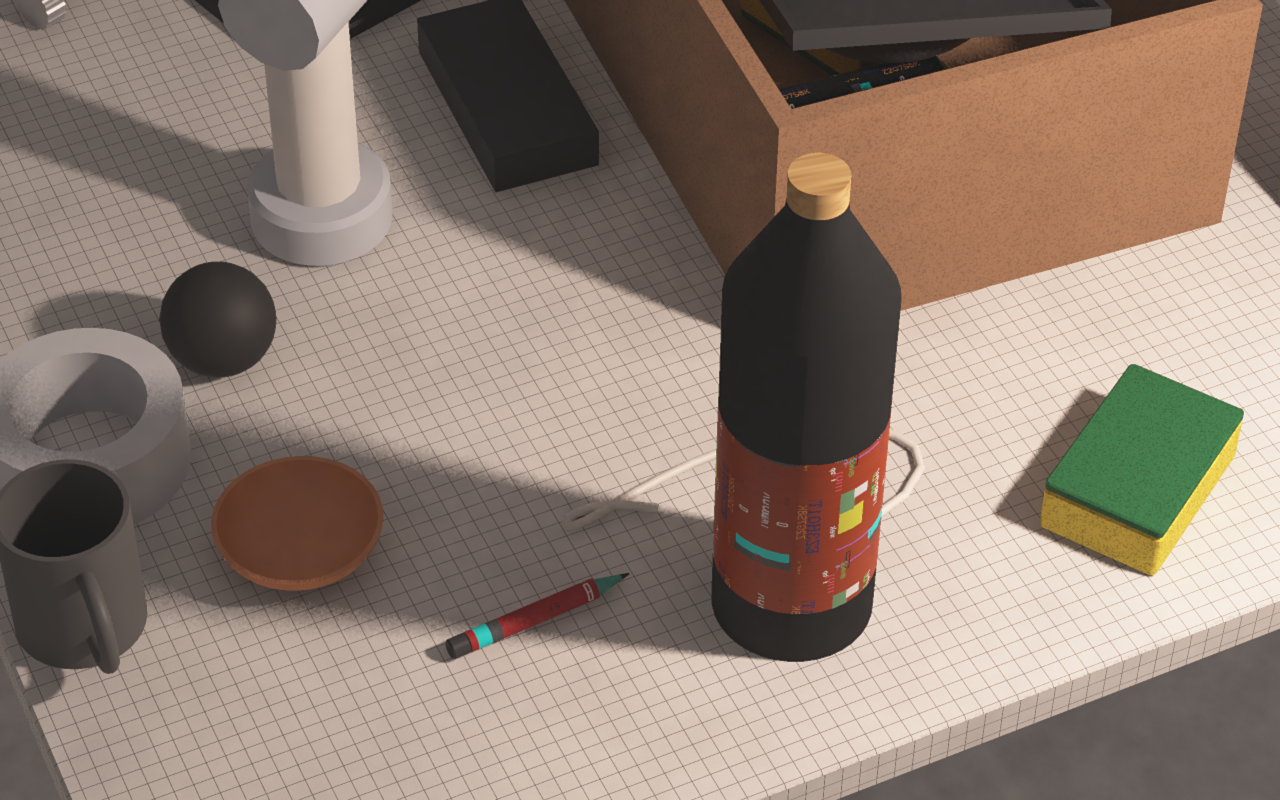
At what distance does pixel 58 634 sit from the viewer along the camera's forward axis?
5.427 ft

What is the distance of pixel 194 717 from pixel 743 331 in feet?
1.214

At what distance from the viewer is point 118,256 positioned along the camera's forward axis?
1.894m

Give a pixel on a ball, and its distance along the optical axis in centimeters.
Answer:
(218, 319), 177.7 centimeters

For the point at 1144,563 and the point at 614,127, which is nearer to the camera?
the point at 1144,563

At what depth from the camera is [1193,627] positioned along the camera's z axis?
170.0cm

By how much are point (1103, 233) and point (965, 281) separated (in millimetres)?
91

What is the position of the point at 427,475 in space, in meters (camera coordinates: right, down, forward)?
(-0.120, 0.042, 1.773)

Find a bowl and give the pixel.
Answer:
[297, 522]

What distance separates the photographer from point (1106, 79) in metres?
1.793

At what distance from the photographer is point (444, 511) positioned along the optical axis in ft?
5.755

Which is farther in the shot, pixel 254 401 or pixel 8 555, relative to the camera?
pixel 254 401

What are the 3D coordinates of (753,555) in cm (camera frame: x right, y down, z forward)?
(5.9, 8.0, 163.0)

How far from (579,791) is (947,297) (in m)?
0.422

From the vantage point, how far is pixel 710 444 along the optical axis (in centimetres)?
179.1

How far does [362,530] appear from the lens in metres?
1.732

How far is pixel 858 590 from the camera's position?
5.448 ft

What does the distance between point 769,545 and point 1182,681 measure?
946 millimetres

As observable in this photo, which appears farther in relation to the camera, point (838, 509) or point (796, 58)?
point (796, 58)
